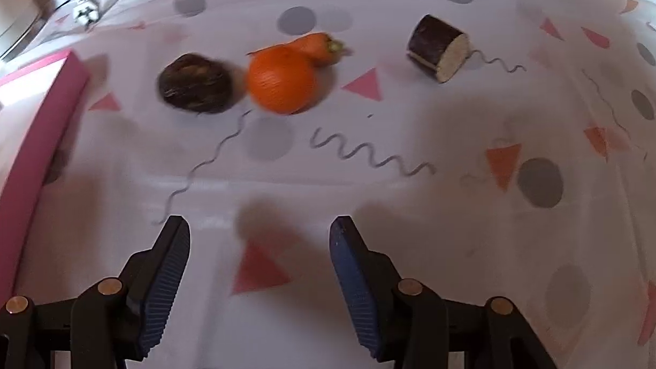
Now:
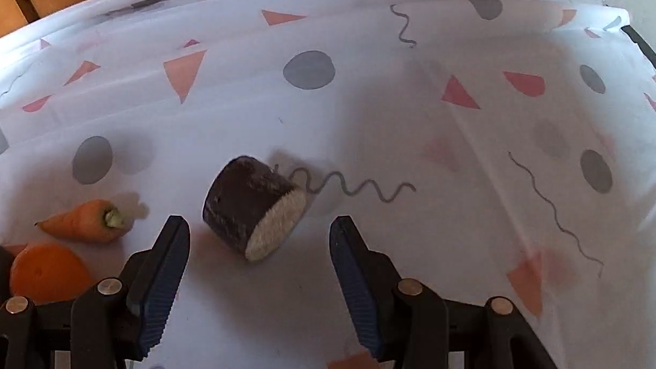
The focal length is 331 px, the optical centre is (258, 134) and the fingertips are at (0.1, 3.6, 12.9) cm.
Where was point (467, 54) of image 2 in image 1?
[558, 9]
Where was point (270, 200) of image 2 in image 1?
[452, 36]
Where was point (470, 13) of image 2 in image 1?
out of view
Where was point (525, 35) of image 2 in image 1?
[598, 10]
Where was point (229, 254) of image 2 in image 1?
[422, 74]
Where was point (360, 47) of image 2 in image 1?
out of view
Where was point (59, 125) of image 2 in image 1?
out of view
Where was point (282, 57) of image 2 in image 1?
out of view
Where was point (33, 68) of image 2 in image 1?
out of view
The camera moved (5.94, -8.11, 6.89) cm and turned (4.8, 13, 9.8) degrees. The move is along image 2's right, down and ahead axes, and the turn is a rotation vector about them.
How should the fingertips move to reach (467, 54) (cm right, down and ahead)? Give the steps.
Same point in image 1: (558, 9)
Lens distortion: too large to triangulate
Depth ≈ 18.0 cm
Right of the camera ≈ 13.7 cm
Down from the camera ≈ -5.2 cm
Offset = (right, down, depth) - fingertips = (13.7, -5.2, 18.0) - (0.1, 3.6, 12.9) = (13.6, -8.8, 5.1) cm
Between the fingers? no
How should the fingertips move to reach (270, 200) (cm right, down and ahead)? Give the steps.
Same point in image 1: (452, 36)
Lens distortion: too large to triangulate
Depth ≈ 11.4 cm
Right of the camera = (x - centre x) * depth / focal length = (270 - 258) * 11.4 / 331 = 0.4 cm
Down from the camera = (y - centre y) * depth / focal length = (200 - 134) * 11.4 / 331 = 2.3 cm
Offset = (right, down, depth) - fingertips = (0.4, 2.3, 11.4) - (0.1, 3.6, 12.9) = (0.3, -1.3, -1.5) cm
Between the fingers? maybe
